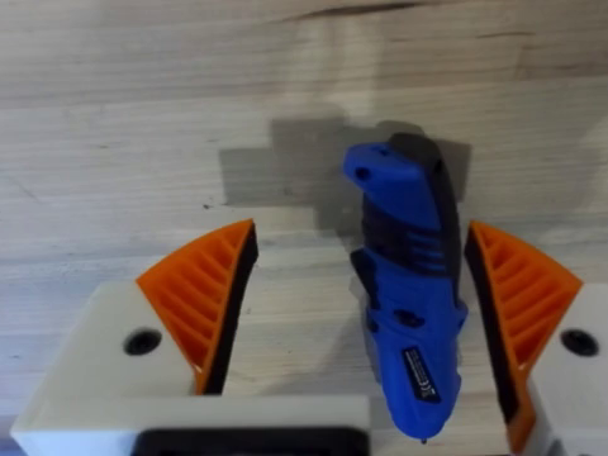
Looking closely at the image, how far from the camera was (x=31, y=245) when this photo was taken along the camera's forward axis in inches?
11.07

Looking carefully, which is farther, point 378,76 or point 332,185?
point 332,185

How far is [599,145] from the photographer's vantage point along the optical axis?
0.734 ft

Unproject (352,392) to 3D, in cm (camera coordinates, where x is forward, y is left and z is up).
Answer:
(33.7, -3.6, -12.0)

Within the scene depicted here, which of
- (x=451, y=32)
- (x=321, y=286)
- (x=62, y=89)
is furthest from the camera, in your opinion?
(x=321, y=286)

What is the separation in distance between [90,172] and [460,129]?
192 millimetres

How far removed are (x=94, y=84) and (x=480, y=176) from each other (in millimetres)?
196

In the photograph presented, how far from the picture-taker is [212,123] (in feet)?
0.765

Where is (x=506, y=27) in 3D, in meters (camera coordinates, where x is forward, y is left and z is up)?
(0.198, -0.090, 0.090)

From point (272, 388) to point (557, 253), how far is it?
21.3cm

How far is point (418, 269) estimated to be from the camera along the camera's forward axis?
0.217 m

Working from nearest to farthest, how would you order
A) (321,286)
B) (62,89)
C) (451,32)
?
(451,32)
(62,89)
(321,286)

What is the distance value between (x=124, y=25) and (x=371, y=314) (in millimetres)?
183

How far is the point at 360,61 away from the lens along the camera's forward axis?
21.1 centimetres

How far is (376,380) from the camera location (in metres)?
0.327

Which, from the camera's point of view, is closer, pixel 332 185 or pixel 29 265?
pixel 332 185

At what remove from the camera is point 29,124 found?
24.0cm

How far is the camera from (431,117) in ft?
0.731

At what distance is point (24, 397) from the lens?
357 millimetres

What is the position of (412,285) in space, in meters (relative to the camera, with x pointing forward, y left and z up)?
(0.223, -0.053, -0.028)

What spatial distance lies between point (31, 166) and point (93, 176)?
0.101 ft

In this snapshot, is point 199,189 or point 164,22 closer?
point 164,22

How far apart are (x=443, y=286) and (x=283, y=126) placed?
112 mm
